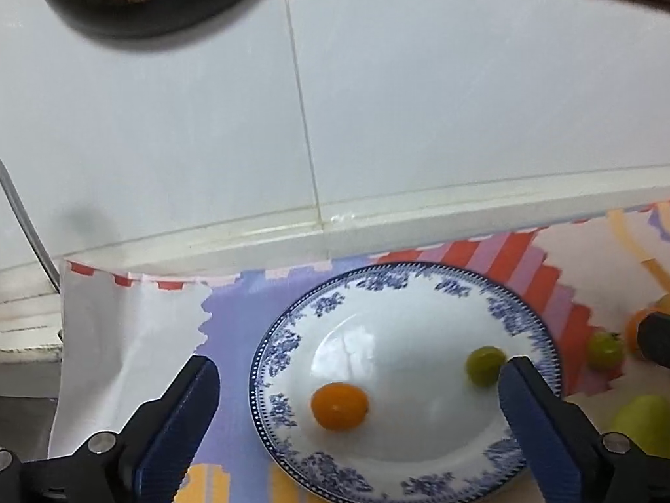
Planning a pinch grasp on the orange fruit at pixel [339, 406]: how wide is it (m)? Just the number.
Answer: 0.035
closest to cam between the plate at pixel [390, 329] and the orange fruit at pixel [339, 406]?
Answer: orange fruit
